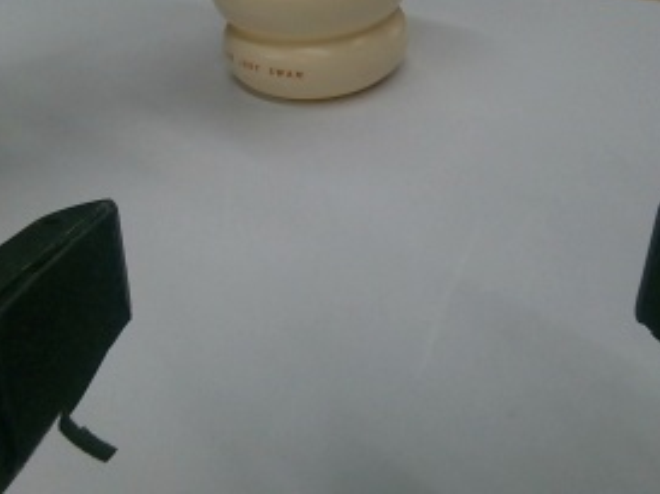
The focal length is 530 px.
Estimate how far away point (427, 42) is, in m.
0.321
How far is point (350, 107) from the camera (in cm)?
26.8
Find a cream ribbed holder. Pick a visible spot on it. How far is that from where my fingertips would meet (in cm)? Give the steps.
Where the fingertips would meet: pixel (380, 235), depth ≈ 11.2 cm
Cream ribbed holder: pixel (311, 8), depth ≈ 23.5 cm
Forward = object depth − fingertip depth = 23.5 − 11.2 = 12.3 cm
Right of the fingertips ≈ -2.1 cm
Down from the fingertips ≈ -9.4 cm
Straight-line distance = √(forward² + right² + down²) = √(12.3² + (-2.1)² + (-9.4)²) = 15.6 cm
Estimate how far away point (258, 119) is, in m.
0.266
